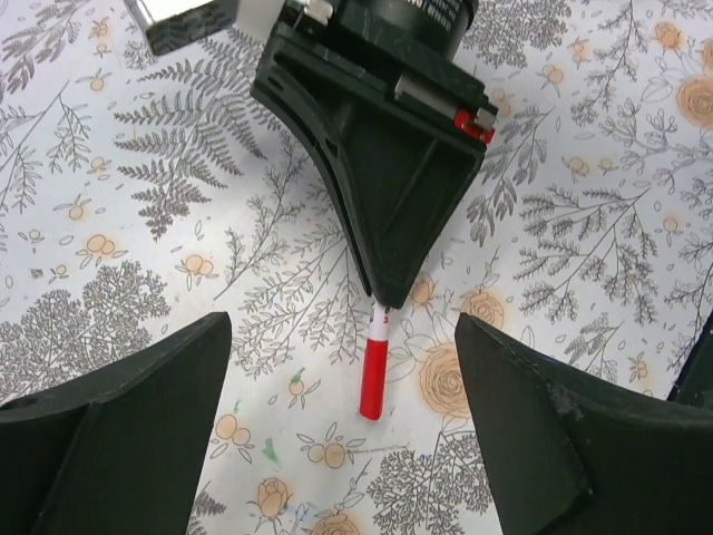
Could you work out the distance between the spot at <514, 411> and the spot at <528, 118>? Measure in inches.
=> ~9.6 inches
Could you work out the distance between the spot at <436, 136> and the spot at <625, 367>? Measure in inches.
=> ~7.2 inches
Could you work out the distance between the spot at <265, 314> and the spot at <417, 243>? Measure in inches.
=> ~3.9 inches
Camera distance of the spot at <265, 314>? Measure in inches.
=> ~9.9 inches
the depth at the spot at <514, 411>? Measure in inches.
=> ~3.9 inches
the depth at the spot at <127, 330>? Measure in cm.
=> ~24.7 centimetres
